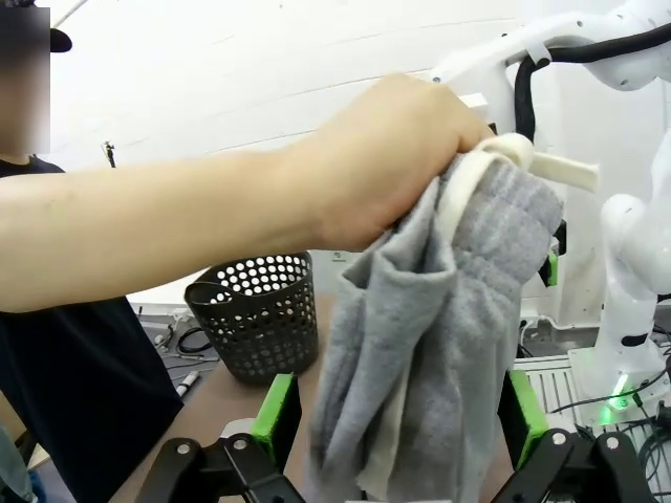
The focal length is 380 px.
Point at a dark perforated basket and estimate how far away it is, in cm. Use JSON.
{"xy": [253, 304], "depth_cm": 59.2}
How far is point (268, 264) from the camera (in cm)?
81.8
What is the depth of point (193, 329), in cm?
259.7
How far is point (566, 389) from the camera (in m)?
0.67
